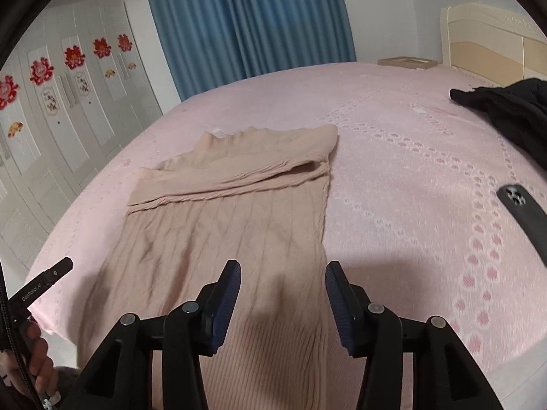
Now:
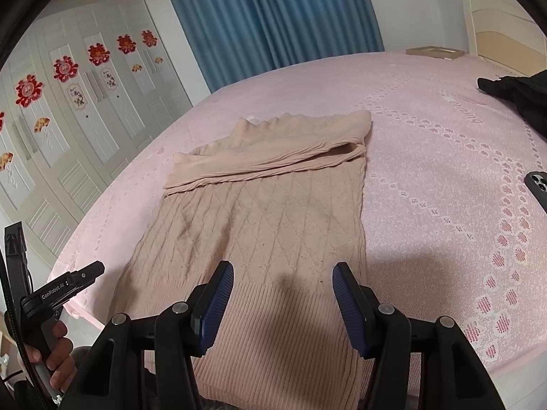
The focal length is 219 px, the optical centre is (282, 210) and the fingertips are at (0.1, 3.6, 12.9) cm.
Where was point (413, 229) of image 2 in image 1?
[377, 252]
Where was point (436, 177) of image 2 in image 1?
[403, 196]
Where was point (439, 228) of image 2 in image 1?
[405, 251]
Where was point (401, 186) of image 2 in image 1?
[365, 206]
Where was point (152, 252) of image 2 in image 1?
[116, 274]
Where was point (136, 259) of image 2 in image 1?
[101, 281]
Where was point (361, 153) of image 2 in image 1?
[324, 172]
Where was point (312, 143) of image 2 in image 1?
[274, 161]
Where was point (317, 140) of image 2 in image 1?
[280, 157]
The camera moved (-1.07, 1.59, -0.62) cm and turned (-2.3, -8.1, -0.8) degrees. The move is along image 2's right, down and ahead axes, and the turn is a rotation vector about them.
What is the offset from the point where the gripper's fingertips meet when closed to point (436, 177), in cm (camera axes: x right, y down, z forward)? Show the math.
Same point in image 1: (403, 196)
Lens distortion: too large to triangulate
Estimated depth ≈ 22.0 cm
Right of the camera ≈ 18.9 cm
Down from the camera ≈ -4.1 cm
Offset = (right, down, depth) − fingertips = (18.9, -4.1, 22.0) − (0.1, 3.6, 12.9) = (18.8, -7.7, 9.1) cm
Between the fingers? no
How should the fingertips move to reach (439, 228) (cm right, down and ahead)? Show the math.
Same point in image 1: (405, 251)
Lens distortion: too large to triangulate
Estimated depth ≈ 17.2 cm
Right of the camera ≈ 15.2 cm
Down from the camera ≈ 1.7 cm
Offset = (right, down, depth) − fingertips = (15.2, 1.7, 17.2) − (0.1, 3.6, 12.9) = (15.1, -1.9, 4.3) cm
Between the fingers? no
